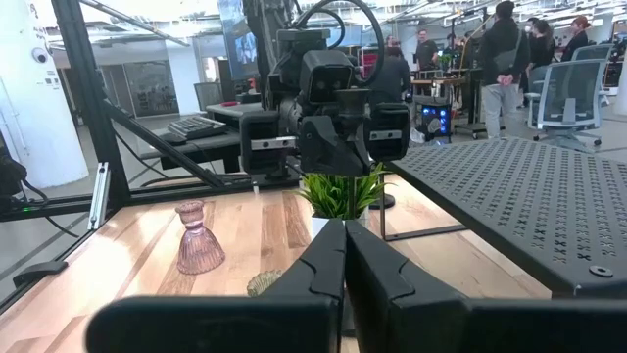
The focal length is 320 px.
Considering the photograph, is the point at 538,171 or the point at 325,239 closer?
the point at 325,239

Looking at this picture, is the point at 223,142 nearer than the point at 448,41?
Yes

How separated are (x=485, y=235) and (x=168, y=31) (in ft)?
12.426

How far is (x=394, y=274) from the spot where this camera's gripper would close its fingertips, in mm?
43

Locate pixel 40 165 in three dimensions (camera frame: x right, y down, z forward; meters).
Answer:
(-2.736, -0.118, 3.162)

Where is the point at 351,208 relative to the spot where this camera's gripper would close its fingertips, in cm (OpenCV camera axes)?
(3.5, 2.0, 27.8)

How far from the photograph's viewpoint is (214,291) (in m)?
0.389

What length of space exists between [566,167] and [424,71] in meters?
3.895

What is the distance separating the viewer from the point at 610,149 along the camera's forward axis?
9.200 ft

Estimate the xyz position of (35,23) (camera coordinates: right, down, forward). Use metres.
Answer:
(-2.619, -1.450, 2.982)

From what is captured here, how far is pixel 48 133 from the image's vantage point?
3.156m

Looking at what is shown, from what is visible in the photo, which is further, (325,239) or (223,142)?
(223,142)

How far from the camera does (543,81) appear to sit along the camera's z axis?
2833mm

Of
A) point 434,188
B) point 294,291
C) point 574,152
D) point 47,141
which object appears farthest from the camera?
point 47,141

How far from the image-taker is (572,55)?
2.773 metres

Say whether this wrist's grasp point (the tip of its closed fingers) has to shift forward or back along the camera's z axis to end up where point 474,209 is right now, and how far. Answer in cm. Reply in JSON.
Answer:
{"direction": "forward", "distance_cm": 14.2}

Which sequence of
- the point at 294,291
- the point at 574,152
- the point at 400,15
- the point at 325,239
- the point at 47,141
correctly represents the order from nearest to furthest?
the point at 294,291
the point at 325,239
the point at 574,152
the point at 47,141
the point at 400,15

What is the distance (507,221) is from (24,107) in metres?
4.089

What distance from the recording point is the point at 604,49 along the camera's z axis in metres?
2.639

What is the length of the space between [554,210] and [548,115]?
131.67 inches

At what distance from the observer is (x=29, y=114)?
3051mm

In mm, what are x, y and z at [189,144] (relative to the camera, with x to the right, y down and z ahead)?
(-375, -98, 961)

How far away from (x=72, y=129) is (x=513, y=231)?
4.067 m

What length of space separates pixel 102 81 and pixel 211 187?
0.979 feet

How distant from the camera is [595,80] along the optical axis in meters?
2.626

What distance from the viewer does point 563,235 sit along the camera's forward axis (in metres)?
0.205

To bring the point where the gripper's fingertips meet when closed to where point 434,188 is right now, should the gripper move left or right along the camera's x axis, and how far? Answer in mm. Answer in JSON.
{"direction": "right", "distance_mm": 103}
